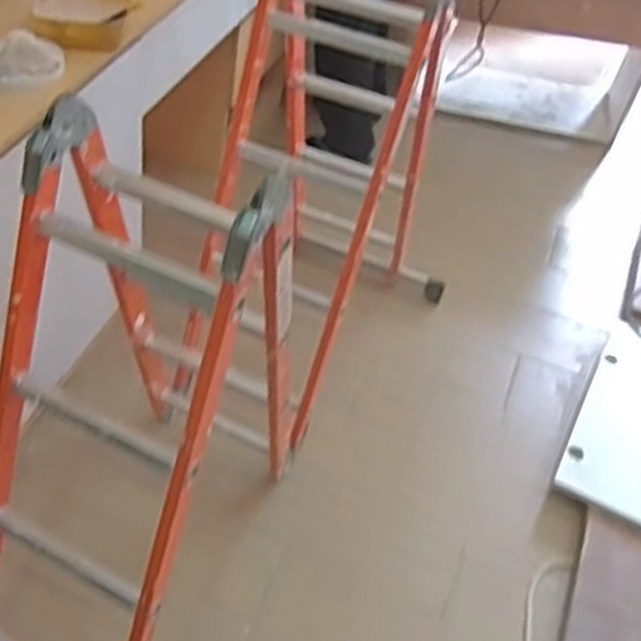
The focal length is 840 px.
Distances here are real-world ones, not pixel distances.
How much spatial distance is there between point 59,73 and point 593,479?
1.488 metres

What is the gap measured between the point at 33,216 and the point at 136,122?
2.687 feet

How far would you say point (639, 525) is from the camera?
6.761 feet

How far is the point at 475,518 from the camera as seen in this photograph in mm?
2047

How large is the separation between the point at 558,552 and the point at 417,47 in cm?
114.0

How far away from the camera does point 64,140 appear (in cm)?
107.4

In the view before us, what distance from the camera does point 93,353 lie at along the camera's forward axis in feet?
6.854

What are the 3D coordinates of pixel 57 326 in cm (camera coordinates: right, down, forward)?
(-59.4, 1.4, 182.9)

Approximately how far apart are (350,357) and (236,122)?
0.806m

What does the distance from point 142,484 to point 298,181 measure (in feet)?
2.887

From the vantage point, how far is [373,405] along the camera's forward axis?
7.153 feet

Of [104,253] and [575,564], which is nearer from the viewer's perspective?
[104,253]

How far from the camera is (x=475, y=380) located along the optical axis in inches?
90.77

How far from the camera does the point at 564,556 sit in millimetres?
1998

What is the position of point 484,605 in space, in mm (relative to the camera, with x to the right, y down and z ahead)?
(325, 595, 1940)

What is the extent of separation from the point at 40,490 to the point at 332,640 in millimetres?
733

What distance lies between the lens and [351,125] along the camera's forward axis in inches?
102.14

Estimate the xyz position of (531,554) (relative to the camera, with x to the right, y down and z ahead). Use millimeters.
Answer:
(431, 499, 1996)

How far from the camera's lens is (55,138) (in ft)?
3.458
